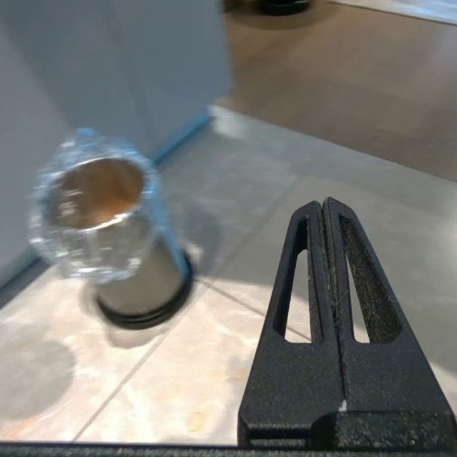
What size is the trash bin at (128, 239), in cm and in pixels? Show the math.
Physical size: about 37.1 cm
Edge pixels: (48, 163), (186, 295)
Apparent size = sqrt((186 - 48)^2 + (295 - 163)^2) = 191 px
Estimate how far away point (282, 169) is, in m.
1.154
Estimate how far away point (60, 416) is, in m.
0.745
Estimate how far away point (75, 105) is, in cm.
85.4
